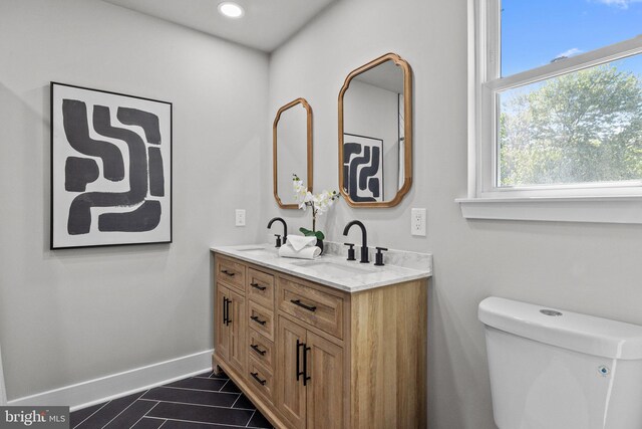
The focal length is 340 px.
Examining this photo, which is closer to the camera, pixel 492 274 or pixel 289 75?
pixel 492 274

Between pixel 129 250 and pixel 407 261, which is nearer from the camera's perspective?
pixel 407 261

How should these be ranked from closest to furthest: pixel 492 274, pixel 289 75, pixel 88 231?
1. pixel 492 274
2. pixel 88 231
3. pixel 289 75

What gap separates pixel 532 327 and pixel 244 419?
64.2 inches

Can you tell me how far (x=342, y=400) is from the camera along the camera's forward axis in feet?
4.37

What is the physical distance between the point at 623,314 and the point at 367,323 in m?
0.83

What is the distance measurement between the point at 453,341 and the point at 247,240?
178 centimetres

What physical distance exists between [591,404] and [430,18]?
164 cm

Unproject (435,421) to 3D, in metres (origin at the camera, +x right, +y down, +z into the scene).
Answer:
(0.54, 0.97, 1.57)

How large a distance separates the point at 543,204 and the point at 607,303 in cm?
37

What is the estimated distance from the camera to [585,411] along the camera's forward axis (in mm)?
975

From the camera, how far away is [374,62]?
6.14 ft

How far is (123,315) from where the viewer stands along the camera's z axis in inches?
88.0

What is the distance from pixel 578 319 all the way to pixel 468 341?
0.46 metres

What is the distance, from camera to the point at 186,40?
248 centimetres

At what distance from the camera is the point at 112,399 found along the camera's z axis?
85.0 inches

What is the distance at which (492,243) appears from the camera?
138 cm

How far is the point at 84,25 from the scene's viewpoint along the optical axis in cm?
210

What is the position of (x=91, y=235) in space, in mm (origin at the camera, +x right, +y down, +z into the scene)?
(-1430, 131, 2092)

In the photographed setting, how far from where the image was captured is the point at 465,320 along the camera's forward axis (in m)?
1.46

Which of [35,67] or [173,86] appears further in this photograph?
[173,86]

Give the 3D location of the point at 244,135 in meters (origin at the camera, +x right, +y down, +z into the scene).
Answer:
(-0.63, -0.65, 2.75)

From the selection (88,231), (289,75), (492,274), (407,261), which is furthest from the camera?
(289,75)
